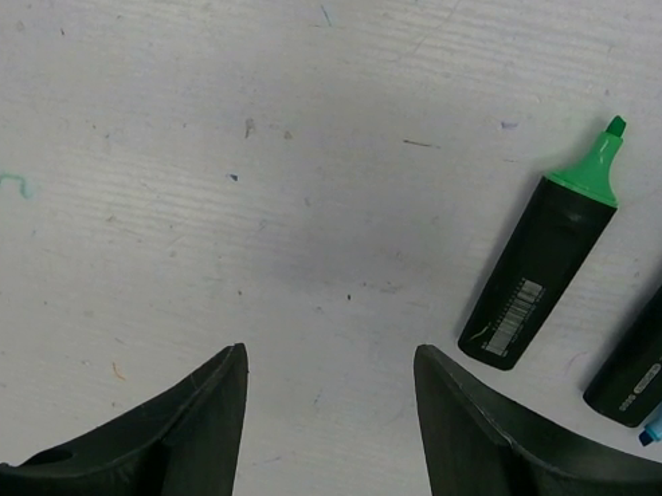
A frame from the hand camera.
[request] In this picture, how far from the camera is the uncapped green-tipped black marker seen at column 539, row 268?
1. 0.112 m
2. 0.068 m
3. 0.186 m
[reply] 3.
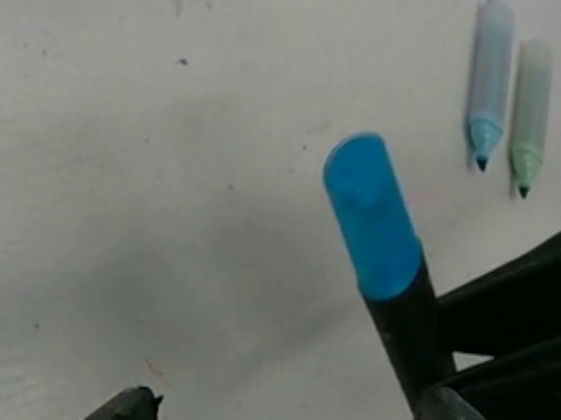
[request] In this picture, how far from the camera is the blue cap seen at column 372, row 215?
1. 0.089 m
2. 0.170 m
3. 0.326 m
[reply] 2.
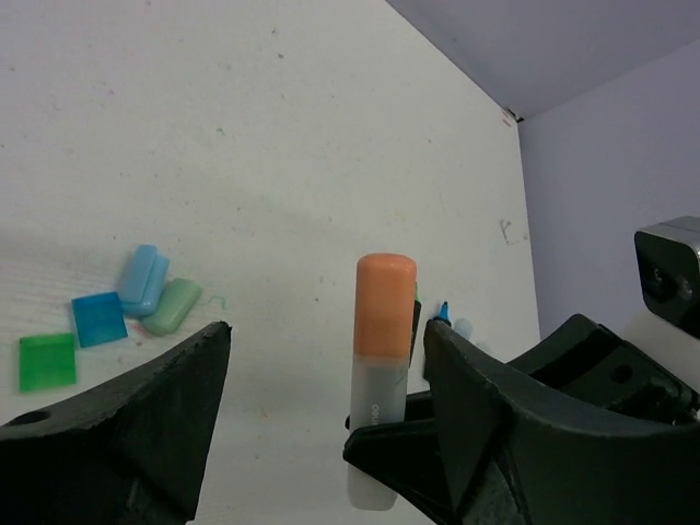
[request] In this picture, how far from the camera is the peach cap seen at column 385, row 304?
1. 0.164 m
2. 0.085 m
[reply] 1.
